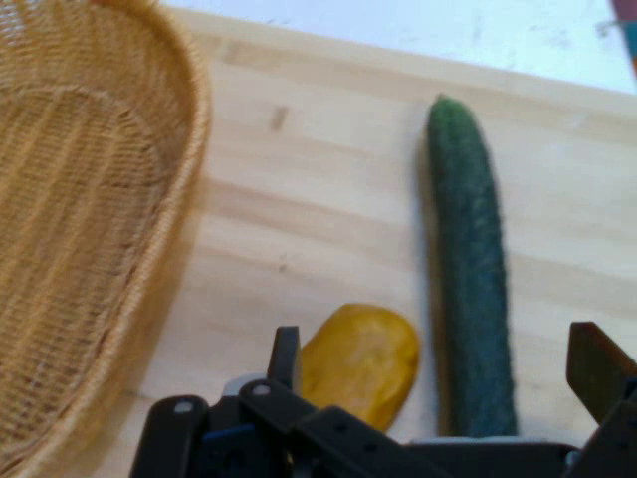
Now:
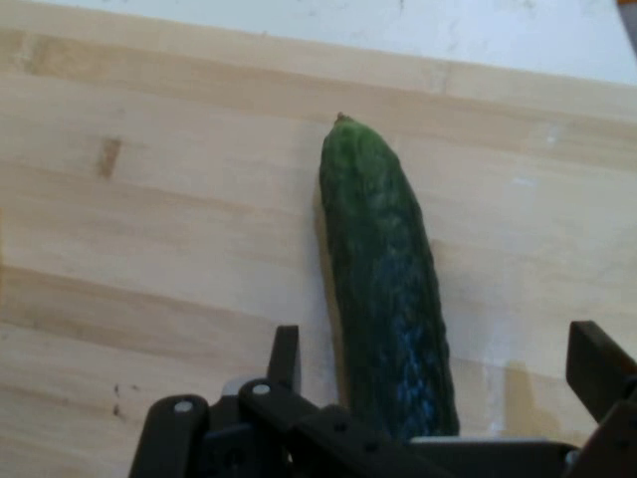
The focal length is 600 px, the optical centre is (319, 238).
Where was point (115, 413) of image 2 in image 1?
[284, 269]
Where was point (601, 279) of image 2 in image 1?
[607, 210]
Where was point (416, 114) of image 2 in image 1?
[487, 103]
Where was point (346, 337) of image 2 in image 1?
[441, 221]
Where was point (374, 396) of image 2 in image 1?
[460, 249]
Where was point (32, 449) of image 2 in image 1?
[230, 286]
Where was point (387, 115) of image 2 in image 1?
[467, 102]
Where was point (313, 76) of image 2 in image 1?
[417, 75]
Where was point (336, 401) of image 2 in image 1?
[428, 271]
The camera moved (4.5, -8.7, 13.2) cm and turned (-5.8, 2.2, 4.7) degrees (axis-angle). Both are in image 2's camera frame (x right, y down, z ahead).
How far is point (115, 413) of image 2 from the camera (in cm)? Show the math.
Match in image 1: (284, 269)
Lens distortion: small
Corrected for the turn = (284, 269) rotated by (5.8, -2.2, -4.7) degrees = (261, 212)
Parallax in y = 212 - 413 = -201 px
Pixels from centre = 212 - 238 = -26 px
Depth = (focal length × move down - pixels from centre × move ahead) / parallax = (600 × (-8.7) - (-26) × 13.2) / (-201) = (-5220 - (-343.2)) / (-201) = -4876.8 / (-201) = 24.3 cm
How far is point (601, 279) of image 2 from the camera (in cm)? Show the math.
Match in image 1: (607, 210)
Lens distortion: small
Corrected for the turn = (607, 210) rotated by (5.8, -2.2, -4.7) degrees = (577, 127)
Parallax in y = 127 - 279 = -152 px
Pixels from centre = 127 - 238 = -111 px
Depth = (focal length × move down - pixels from centre × move ahead) / parallax = (600 × (-8.7) - (-111) × 13.2) / (-152) = (-5220 - (-1465.2)) / (-152) = -3754.8 / (-152) = 24.7 cm
